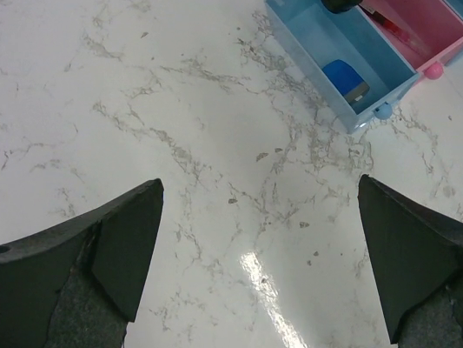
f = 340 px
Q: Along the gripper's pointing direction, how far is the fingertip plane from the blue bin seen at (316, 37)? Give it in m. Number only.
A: 0.293
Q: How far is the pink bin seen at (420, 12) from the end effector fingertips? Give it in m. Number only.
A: 0.343
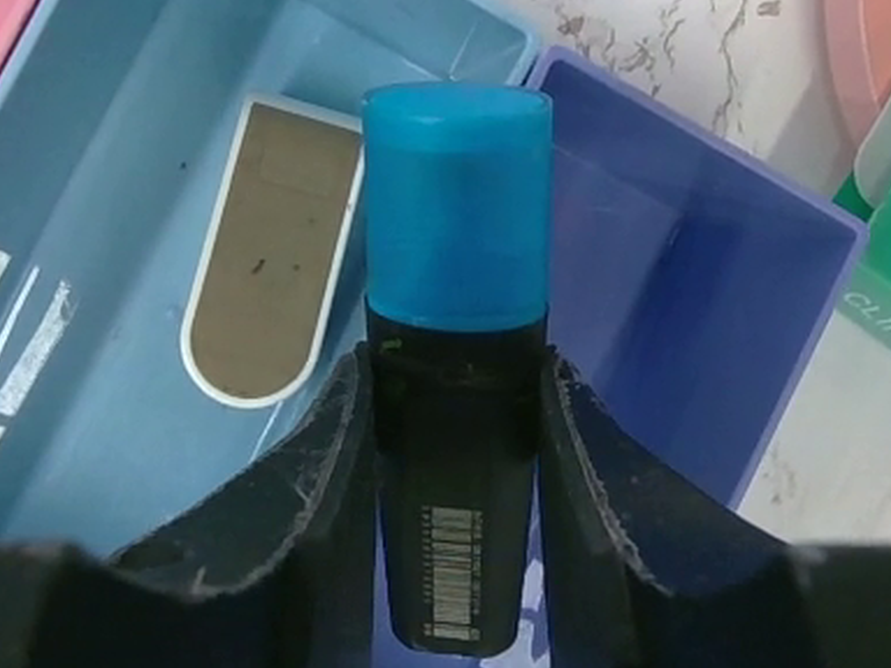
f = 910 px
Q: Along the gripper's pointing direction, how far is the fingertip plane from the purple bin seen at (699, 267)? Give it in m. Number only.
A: 0.060
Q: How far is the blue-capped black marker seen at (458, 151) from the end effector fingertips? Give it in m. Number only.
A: 0.049
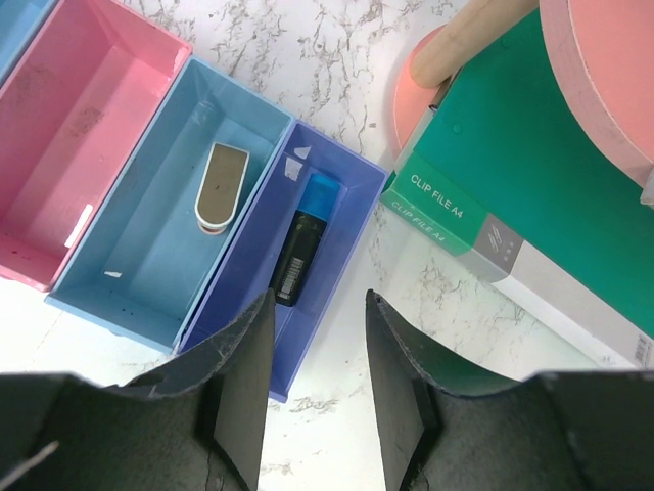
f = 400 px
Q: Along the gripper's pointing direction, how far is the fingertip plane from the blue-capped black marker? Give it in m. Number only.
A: 0.141
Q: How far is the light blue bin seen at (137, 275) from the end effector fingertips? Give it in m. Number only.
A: 0.202
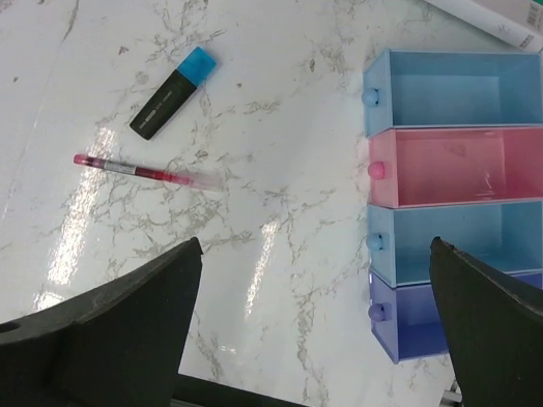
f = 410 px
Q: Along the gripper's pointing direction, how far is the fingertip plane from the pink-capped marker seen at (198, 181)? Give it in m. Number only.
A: 0.201
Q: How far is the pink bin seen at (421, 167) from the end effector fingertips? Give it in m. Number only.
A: 0.336
